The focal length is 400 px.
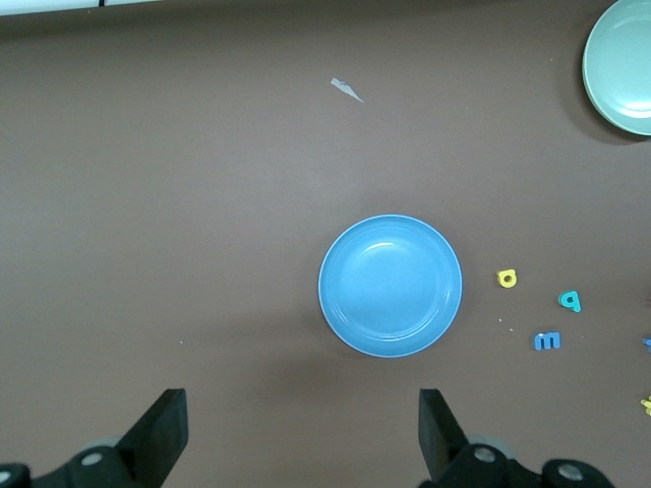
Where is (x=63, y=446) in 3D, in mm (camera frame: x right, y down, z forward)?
(-384, 288, 566)

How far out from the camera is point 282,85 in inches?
21.64

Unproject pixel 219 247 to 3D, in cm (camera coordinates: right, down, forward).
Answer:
(-15.5, -0.1, 55.8)

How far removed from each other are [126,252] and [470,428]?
21.99 inches

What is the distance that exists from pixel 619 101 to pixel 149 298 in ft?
2.38

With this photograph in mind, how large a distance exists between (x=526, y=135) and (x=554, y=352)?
31.7 centimetres

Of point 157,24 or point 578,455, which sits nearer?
point 157,24

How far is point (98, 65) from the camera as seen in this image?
54.4 cm

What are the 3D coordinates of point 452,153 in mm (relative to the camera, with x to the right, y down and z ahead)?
(175, -135, 558)

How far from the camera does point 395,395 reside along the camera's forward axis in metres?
0.57

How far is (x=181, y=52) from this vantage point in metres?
0.55

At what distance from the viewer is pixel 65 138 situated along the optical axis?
548mm

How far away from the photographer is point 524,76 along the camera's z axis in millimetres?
555

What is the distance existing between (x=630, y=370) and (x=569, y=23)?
1.670 feet

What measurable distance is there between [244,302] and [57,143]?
344 mm

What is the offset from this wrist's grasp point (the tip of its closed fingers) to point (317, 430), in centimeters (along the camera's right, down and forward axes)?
(-0.5, 20.3, 40.7)

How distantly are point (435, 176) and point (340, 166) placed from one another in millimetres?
136

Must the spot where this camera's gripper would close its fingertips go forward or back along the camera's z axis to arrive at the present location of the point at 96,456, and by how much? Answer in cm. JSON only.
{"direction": "back", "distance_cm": 6.1}

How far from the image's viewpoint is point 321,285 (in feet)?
1.78

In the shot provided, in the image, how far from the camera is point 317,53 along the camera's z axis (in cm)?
54.9

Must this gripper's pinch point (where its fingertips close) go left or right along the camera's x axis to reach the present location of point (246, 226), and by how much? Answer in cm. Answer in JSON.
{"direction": "left", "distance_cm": 10.5}

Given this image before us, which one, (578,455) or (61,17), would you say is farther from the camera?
(578,455)

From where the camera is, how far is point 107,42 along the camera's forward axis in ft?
1.78

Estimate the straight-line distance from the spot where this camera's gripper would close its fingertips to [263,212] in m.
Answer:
0.42
